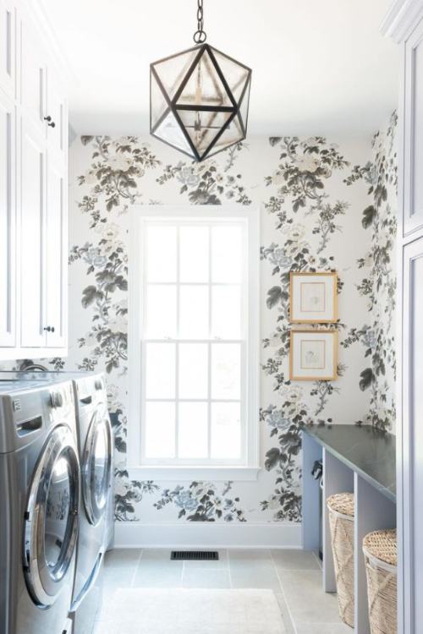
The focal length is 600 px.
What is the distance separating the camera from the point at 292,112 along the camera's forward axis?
356 cm

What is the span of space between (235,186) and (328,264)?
0.80 m

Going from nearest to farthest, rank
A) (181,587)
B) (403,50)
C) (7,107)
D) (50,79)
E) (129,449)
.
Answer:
(403,50)
(7,107)
(50,79)
(181,587)
(129,449)

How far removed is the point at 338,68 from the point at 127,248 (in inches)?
67.0

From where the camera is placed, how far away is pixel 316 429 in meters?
3.75

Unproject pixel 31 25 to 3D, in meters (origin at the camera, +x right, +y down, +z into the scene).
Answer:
(-0.70, -1.14, 2.37)

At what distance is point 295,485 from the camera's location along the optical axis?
3.93m

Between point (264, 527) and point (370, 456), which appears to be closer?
point (370, 456)

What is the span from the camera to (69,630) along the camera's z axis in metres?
2.15

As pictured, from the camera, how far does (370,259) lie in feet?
13.0

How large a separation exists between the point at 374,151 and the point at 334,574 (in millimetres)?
2572

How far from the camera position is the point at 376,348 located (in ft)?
12.8

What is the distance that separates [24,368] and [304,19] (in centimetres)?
239

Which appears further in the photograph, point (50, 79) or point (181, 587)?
point (181, 587)

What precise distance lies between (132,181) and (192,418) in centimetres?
160

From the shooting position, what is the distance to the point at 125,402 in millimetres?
3914

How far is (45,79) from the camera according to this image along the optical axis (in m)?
2.61

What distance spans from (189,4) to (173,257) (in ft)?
5.99

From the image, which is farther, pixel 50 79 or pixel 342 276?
pixel 342 276

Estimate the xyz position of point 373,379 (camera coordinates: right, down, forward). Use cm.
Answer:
(105, 40, 393)

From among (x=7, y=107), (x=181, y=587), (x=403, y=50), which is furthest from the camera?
(x=181, y=587)

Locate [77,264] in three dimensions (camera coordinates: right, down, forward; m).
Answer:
(-0.87, -0.34, 3.93)

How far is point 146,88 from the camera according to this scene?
321 centimetres
